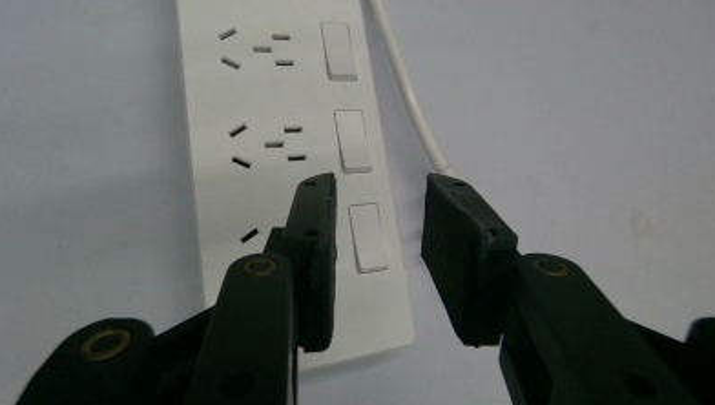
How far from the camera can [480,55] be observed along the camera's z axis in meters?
0.242

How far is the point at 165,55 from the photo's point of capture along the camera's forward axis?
18.3cm

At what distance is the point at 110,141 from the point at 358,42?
120mm

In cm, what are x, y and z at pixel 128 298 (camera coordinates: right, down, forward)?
(-9.4, 3.9, 16.1)

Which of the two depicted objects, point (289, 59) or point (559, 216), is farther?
point (559, 216)

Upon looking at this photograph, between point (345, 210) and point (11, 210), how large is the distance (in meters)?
0.133

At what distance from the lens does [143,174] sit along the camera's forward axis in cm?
17.1

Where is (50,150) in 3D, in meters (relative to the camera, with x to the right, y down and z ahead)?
(-0.128, -0.022, 0.162)

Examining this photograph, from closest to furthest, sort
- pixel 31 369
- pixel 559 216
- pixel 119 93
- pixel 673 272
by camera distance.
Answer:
1. pixel 31 369
2. pixel 119 93
3. pixel 559 216
4. pixel 673 272

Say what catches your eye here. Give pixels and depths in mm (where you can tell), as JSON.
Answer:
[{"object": "cable", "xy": [405, 86]}, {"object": "strip", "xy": [269, 95], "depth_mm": 171}]

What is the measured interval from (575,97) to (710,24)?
17.6cm

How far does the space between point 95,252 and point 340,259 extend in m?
0.100

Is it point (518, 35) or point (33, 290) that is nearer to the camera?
point (33, 290)

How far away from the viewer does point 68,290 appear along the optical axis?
155 millimetres

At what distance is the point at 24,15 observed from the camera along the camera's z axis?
0.551ft

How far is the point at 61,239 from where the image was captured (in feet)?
0.516

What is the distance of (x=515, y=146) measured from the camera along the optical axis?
239mm

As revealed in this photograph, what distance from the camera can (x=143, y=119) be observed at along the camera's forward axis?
175 millimetres
